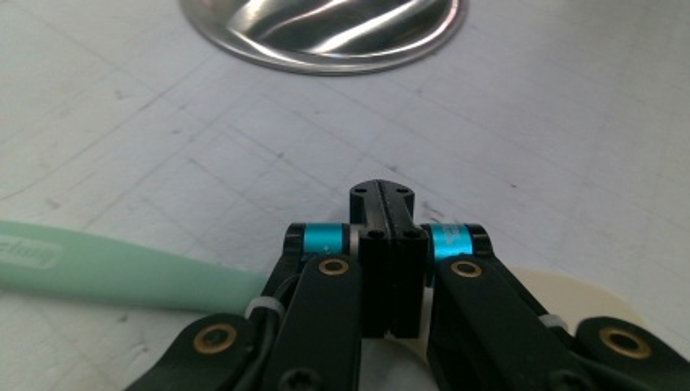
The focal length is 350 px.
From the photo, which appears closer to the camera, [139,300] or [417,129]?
[139,300]

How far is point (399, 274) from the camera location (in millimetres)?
74

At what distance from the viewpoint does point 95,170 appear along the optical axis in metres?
0.119

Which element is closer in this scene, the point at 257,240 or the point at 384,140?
the point at 257,240

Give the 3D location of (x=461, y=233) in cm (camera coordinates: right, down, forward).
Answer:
(2.5, 0.8, 7.7)

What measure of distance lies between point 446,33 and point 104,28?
15.6 centimetres

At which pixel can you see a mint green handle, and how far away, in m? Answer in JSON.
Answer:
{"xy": [104, 271], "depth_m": 0.098}

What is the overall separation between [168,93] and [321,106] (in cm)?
6.1

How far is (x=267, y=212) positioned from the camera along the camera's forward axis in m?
0.115

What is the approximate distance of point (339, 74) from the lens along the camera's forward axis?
5.86 inches

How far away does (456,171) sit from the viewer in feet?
0.420

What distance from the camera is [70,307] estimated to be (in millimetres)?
96

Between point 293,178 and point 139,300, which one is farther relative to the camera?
point 293,178

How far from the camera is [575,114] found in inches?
5.81

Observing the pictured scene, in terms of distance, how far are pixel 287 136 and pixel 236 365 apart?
0.095 m

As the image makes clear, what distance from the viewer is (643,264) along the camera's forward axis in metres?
0.114

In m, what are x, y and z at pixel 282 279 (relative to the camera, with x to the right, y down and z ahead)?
(-0.013, 0.017, 0.072)
